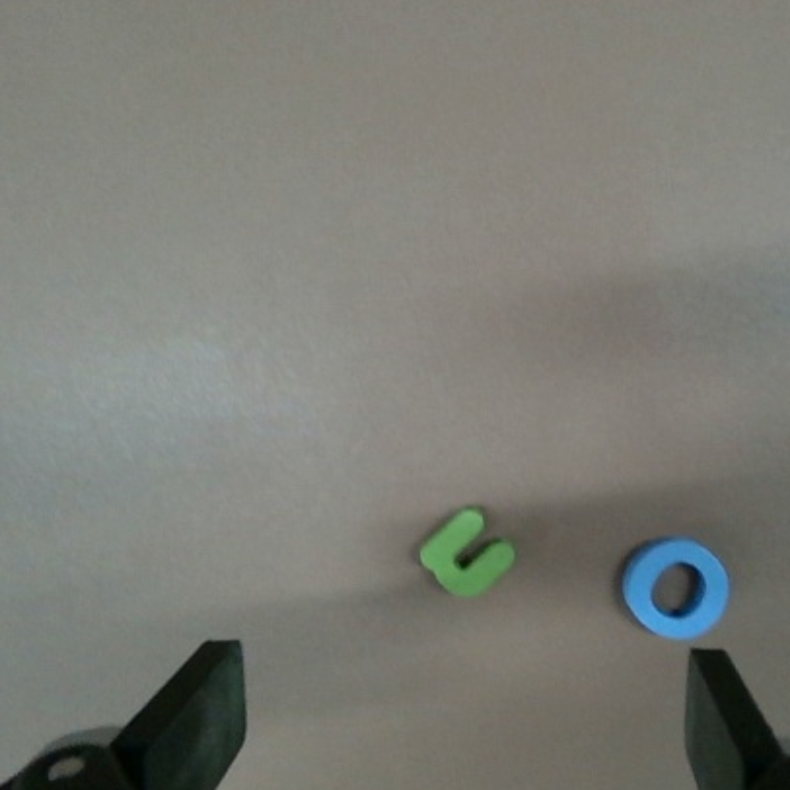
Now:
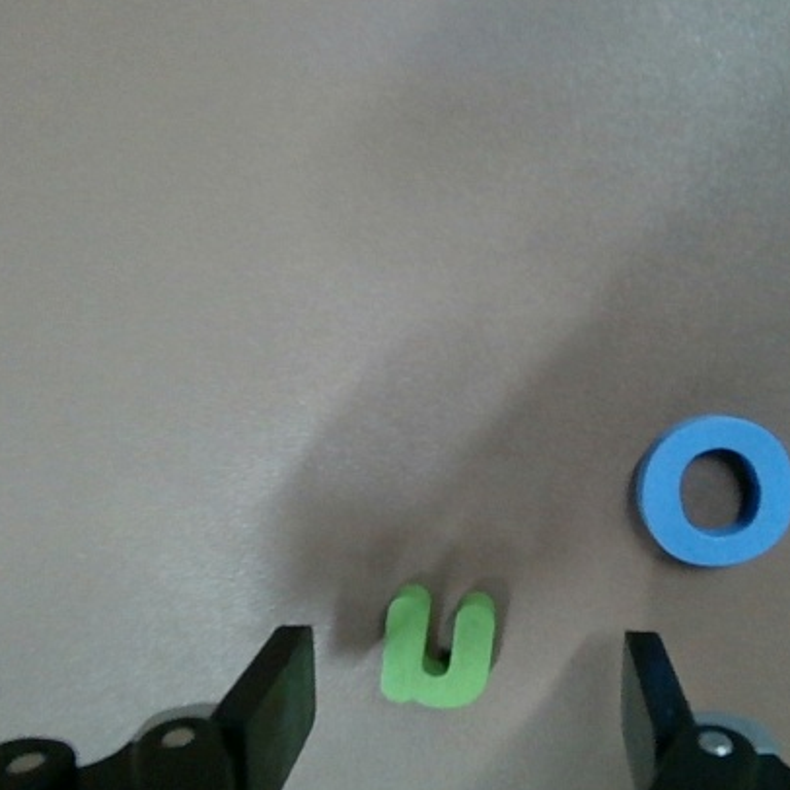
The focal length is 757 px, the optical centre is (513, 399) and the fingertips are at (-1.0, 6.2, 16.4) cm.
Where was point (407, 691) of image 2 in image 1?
[437, 566]
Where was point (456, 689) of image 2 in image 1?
[470, 584]
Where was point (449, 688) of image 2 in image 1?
[465, 582]
